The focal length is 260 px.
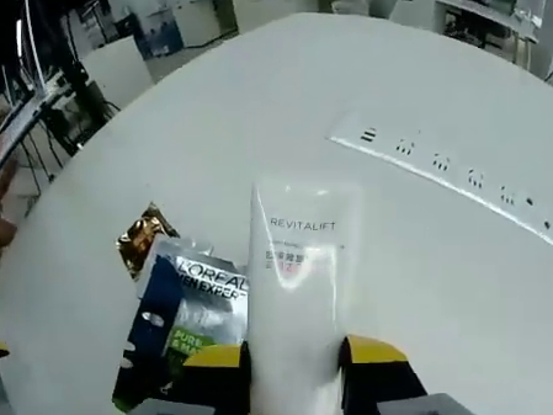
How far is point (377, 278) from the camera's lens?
176 millimetres

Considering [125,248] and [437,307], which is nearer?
[437,307]

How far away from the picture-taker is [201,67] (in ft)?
1.63

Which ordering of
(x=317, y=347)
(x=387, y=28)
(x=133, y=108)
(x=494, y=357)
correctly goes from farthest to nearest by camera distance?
1. (x=387, y=28)
2. (x=133, y=108)
3. (x=494, y=357)
4. (x=317, y=347)

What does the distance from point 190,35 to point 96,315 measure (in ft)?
12.06

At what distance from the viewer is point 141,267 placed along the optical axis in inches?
8.65

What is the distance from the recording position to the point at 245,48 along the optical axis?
518 mm

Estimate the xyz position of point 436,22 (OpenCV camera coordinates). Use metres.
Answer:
(1.247, -1.557, 1.421)

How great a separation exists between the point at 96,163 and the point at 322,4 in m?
2.53

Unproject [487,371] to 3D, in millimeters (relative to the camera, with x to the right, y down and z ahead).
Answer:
(150, 116, 112)

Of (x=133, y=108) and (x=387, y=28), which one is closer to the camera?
(x=133, y=108)

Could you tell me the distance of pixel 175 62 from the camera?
2.78 meters

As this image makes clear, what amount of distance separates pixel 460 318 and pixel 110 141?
54.1 centimetres

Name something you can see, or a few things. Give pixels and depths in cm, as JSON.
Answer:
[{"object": "gold packet", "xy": [143, 238], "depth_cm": 24.0}, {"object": "power strip", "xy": [448, 176], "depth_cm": 21.7}]

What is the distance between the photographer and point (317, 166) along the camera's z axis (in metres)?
0.25

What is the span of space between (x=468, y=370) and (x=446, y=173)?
7.28 inches

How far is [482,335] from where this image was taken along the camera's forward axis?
0.424 ft

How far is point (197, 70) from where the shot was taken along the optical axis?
0.48 m
